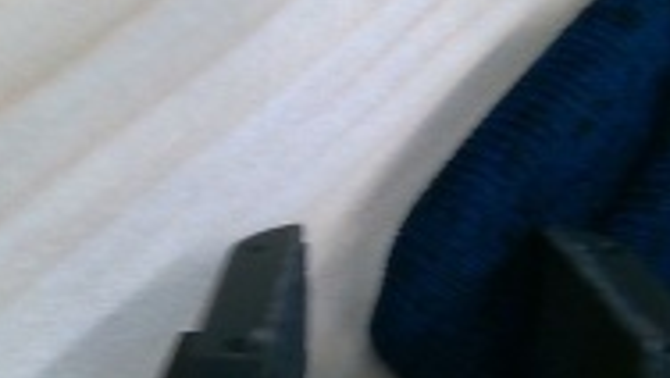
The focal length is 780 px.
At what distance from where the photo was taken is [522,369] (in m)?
0.093

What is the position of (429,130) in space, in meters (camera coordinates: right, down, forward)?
(0.016, -0.010, 0.129)

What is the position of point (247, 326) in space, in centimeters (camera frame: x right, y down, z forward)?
(-0.9, 1.4, 7.6)

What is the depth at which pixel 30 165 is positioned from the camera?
12.1cm

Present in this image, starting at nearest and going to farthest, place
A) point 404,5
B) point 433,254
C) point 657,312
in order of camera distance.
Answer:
1. point 657,312
2. point 433,254
3. point 404,5

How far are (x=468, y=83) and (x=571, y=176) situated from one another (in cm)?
3.7

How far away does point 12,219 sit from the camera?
11.7 cm

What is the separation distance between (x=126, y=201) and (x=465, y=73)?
0.060m

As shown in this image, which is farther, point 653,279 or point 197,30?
point 197,30

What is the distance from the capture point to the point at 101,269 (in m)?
0.116

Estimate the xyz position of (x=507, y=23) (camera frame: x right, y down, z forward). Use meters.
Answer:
(0.031, -0.029, 0.139)

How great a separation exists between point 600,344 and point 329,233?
5.2 centimetres

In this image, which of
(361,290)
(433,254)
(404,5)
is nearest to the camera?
(433,254)

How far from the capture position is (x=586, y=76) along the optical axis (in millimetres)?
103

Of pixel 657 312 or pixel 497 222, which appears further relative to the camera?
pixel 497 222

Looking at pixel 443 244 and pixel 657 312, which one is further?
pixel 443 244

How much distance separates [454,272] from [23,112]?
73 millimetres

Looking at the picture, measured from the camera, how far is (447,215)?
0.098 metres

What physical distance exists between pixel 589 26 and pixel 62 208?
0.267 ft

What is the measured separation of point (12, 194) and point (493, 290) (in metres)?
0.074

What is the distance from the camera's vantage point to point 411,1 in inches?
5.46

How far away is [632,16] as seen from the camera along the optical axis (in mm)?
108

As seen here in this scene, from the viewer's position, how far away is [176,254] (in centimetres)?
11.8
